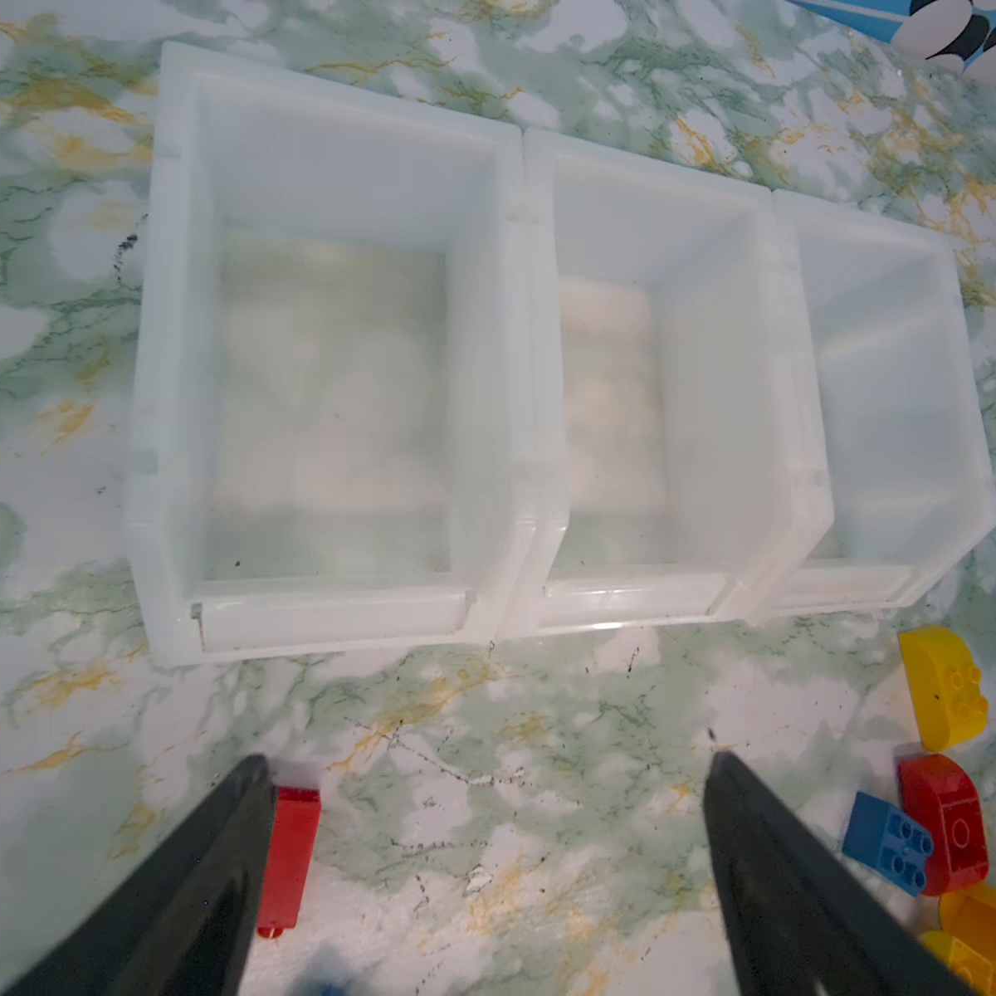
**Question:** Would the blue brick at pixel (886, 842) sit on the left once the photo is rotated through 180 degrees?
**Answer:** yes

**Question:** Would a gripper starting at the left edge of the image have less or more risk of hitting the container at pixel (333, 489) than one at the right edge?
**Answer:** more

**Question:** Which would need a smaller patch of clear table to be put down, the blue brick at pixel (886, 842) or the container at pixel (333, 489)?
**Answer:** the blue brick

